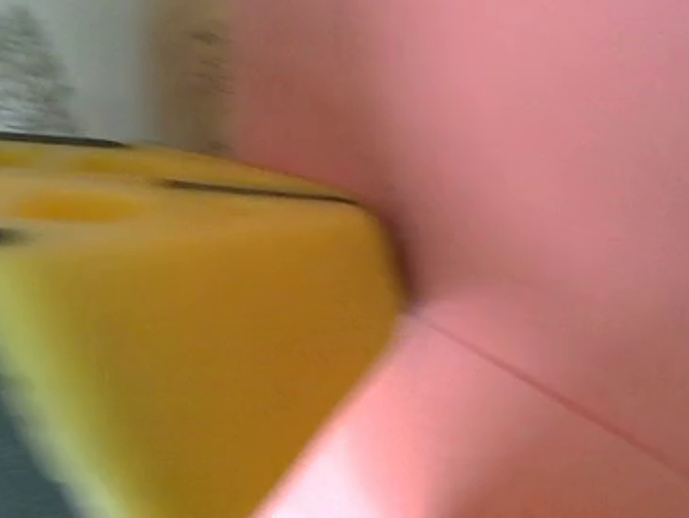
Could you estimate how far pixel (x=183, y=393) is from the camera? Roughly is fine. -> 60 millimetres
the depth at pixel (x=549, y=444)? Roughly is fine. -> 73 millimetres
Determine whether pixel (x=193, y=294) is positioned farther from the camera than pixel (x=25, y=10). -> no
